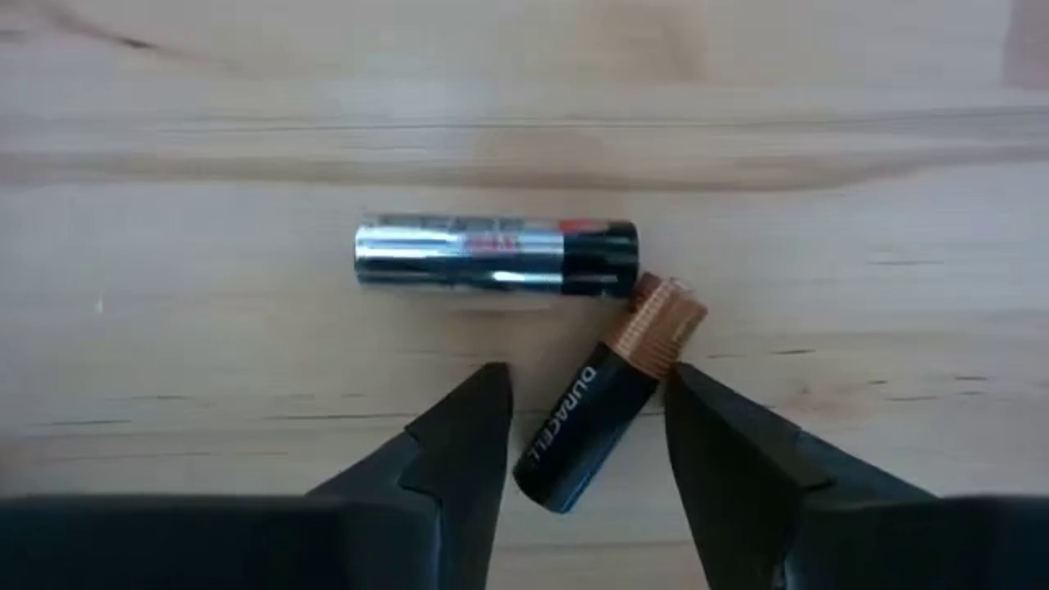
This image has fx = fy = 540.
In the real world, how long is the copper-tipped battery seen at (625, 369)? Use cm. Answer: 4.7 cm
Quick check: width of the copper-tipped battery seen at (625, 369)? Use cm. Answer: 1.3 cm
